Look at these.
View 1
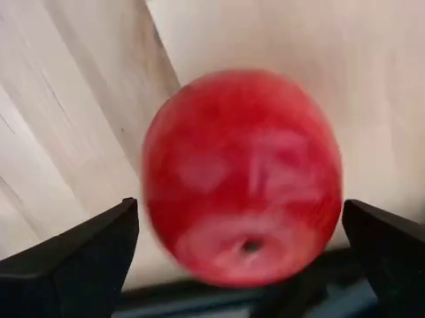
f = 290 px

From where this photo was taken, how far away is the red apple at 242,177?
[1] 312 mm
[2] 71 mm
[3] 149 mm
[2]
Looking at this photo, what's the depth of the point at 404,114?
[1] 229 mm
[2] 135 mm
[2]
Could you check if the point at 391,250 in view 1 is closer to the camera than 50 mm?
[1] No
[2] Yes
[1]
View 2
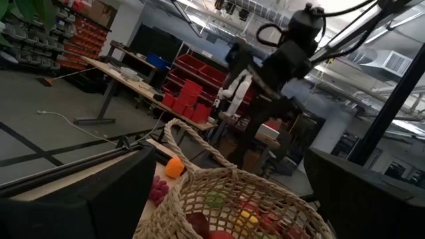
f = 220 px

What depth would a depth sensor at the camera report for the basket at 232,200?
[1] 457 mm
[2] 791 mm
[1]
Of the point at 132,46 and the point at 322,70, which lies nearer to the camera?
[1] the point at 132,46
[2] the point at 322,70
[2]
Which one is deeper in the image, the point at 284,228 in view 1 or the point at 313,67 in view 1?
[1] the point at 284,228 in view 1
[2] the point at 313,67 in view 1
[2]
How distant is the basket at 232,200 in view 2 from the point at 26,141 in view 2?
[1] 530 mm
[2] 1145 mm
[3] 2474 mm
[3]
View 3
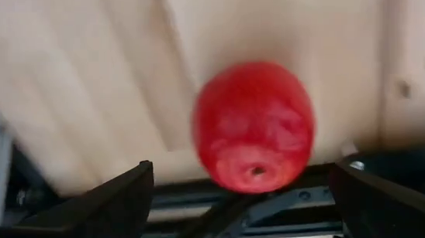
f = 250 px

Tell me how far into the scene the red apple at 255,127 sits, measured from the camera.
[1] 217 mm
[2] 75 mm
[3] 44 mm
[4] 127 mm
[4]
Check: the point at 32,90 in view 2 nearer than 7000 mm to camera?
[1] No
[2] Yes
[2]
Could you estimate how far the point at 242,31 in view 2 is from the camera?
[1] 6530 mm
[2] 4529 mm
[2]
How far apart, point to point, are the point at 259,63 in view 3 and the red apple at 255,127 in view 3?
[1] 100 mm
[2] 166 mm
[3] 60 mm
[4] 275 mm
[3]
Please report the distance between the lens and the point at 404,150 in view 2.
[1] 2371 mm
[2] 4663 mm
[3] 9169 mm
[2]
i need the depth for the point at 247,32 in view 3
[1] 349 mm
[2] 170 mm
[2]
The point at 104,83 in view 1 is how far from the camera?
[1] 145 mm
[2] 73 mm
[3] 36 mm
[1]
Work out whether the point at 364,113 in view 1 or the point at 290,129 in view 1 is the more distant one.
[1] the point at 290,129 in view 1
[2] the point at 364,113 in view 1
[2]
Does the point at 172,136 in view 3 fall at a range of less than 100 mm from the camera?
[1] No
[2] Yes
[1]
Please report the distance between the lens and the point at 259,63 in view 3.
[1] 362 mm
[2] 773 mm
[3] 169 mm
[3]
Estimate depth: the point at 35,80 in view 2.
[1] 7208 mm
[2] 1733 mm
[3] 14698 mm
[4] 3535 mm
[4]
